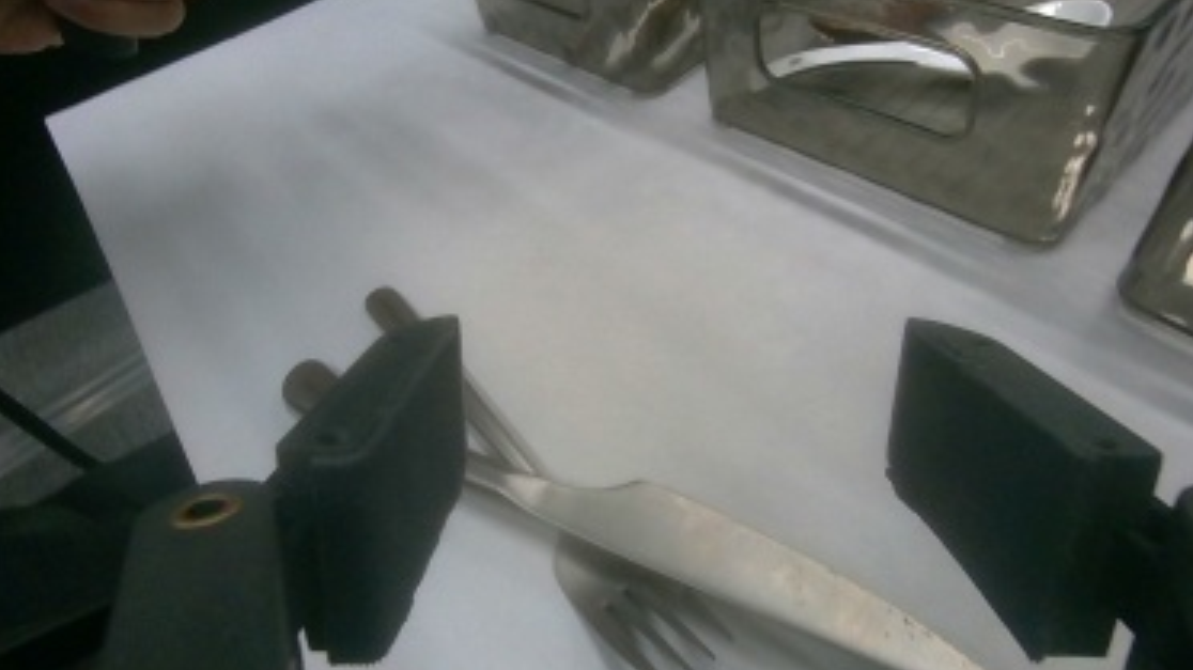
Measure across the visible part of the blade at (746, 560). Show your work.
Real span ~ 1.7 cm
Edge pixels: (730, 600), (759, 532)
Span in pixels = sqrt((759 - 730)**2 + (600 - 532)**2) = 74 px
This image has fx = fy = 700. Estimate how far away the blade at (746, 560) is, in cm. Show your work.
Distance from the camera = focal length * real span / span in pixels = 700 * 1.7 / 74 = 16.1 cm
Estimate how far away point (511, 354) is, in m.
0.241
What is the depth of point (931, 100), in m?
0.284
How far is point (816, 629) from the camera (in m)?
0.149
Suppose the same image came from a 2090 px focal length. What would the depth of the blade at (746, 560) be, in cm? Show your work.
Distance from the camera = focal length * real span / span in pixels = 2090 * 1.7 / 74 = 48.0 cm
